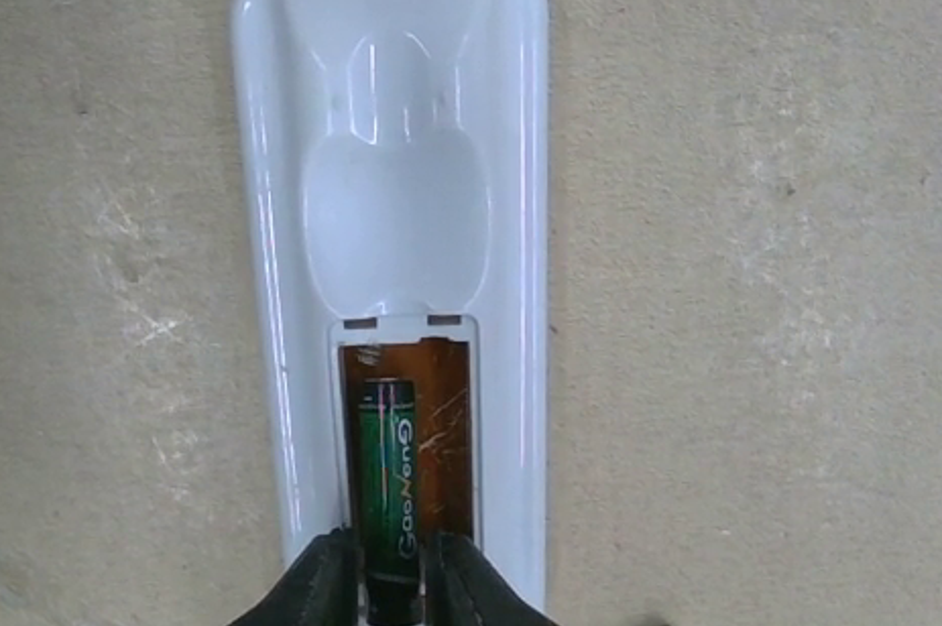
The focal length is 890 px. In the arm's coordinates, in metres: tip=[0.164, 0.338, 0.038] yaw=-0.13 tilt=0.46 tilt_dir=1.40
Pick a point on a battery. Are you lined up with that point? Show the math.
Battery: at (385, 409)
Spot straight below the gripper: (393, 509)
Gap right in the picture: about -0.001 m
Gap up in the picture: about 0.018 m
Picture right, in the arm's axes = (cos(yaw), sin(yaw)) = (cos(-0.13), sin(-0.13)) = (0.992, -0.130)
Picture up, in the arm's axes = (-sin(yaw), cos(yaw)) = (0.130, 0.992)
Move = gap right * picture right + gap up * picture up = -0.001 * (0.992, -0.130) + 0.018 * (0.130, 0.992) = (0.001, 0.018) m
New position = tip + move = (0.164, 0.338) + (0.001, 0.018) = (0.165, 0.356) m
Distance to move = sqrt(0.001^2 + 0.018^2) = 0.018 m
Lined up (within 0.02 m)? 0.018 < 0.02, so yes
